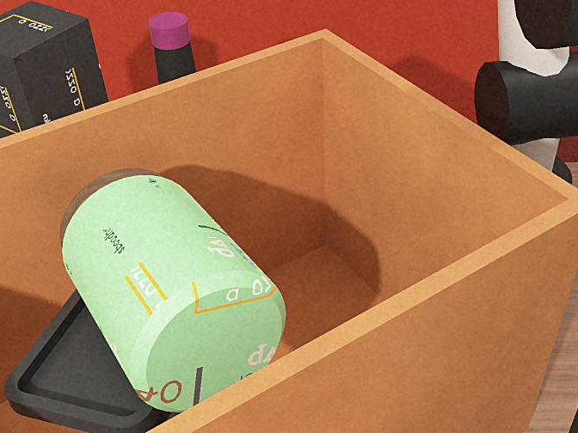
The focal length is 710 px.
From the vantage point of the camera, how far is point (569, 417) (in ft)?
1.753

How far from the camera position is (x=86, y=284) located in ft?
1.300

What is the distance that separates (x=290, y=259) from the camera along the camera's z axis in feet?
2.196

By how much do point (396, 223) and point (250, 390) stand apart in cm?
28.1

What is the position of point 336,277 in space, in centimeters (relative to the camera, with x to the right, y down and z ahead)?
(4.4, 5.6, 65.2)

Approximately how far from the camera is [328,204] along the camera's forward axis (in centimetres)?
64.7

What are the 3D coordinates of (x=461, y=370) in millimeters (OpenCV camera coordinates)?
(99, 89, 407)

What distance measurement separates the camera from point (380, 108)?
51.4cm

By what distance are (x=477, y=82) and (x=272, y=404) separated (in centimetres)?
45.6

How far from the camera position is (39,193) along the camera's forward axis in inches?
19.03

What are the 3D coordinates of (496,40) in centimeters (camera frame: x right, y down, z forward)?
(28.4, -24.1, 96.7)

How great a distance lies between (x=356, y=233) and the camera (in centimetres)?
62.3

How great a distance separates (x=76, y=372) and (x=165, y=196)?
0.396 ft

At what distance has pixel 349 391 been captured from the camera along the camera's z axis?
34.6 cm

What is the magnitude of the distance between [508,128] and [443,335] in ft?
1.014

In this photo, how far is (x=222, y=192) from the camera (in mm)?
574
